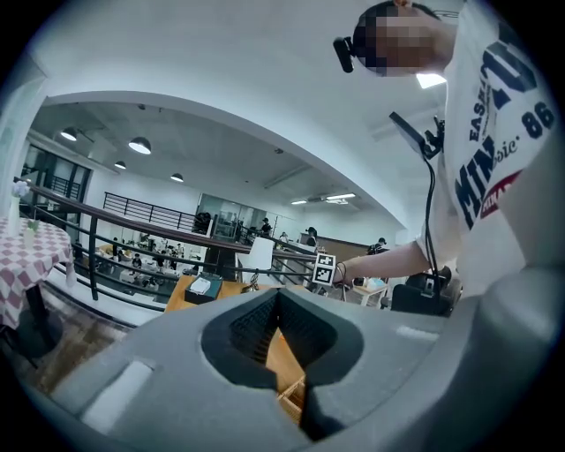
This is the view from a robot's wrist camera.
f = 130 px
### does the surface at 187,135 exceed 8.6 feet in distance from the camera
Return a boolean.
true

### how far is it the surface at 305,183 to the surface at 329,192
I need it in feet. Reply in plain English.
Straight-line distance, the surface at 305,183 to the surface at 329,192: 3.8 feet.

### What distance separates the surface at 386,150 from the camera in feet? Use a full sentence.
Looking through the camera, the surface at 386,150 is about 7.7 feet away.

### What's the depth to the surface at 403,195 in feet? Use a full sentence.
Relative to the camera, the surface at 403,195 sits at a depth of 9.8 feet.

